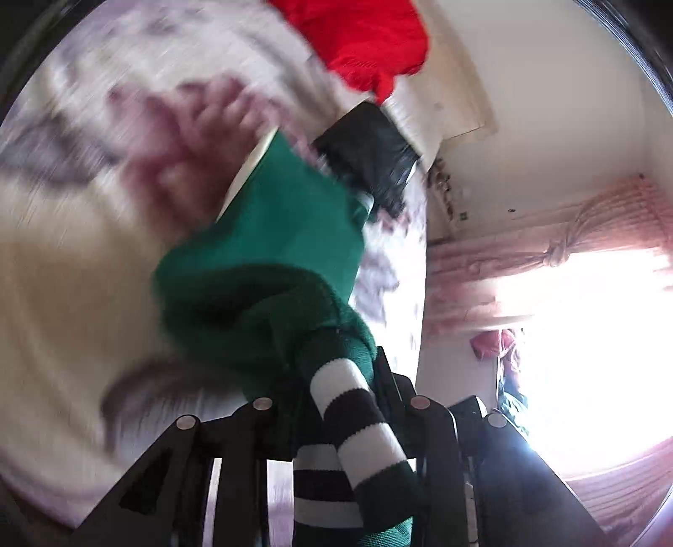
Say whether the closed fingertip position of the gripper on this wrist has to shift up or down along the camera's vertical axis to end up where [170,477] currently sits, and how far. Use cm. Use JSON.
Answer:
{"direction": "down", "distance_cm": 2.1}

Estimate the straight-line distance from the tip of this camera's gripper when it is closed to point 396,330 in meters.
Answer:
0.50

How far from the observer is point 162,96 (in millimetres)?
235

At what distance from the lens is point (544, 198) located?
1.39 meters

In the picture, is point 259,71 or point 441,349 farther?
point 441,349

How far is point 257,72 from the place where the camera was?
0.40 metres

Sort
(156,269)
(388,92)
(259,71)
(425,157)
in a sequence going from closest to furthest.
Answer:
(156,269), (259,71), (388,92), (425,157)

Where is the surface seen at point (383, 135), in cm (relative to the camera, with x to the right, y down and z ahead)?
(11.3, -36.8, 55.8)

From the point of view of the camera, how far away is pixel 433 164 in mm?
1397

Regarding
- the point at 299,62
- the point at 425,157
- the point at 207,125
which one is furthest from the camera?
the point at 425,157

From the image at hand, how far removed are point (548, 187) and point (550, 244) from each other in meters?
0.65

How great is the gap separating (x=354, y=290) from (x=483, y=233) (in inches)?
55.19

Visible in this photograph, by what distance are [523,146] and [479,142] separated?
12.47 inches

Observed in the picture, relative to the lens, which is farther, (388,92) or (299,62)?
(388,92)

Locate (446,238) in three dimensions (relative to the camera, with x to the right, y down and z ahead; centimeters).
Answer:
(72.5, -31.1, 162.0)

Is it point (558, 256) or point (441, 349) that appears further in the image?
point (441, 349)

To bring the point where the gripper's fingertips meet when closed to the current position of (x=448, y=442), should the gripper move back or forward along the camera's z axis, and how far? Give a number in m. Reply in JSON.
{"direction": "back", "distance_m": 0.072}

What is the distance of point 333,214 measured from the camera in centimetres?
43.9

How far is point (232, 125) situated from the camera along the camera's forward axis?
0.35 metres

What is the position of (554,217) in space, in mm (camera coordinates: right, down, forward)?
(1348, -420, 1158)

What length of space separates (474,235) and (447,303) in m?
0.51

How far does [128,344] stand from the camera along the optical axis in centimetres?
19.7

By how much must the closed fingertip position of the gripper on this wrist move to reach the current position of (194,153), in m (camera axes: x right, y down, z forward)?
(-0.199, -0.217, 0.158)

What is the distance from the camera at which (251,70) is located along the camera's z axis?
1.265 ft

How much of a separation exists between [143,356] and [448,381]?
1443 mm

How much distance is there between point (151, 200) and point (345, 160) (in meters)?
0.36

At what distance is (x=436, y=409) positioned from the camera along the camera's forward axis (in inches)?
2.87
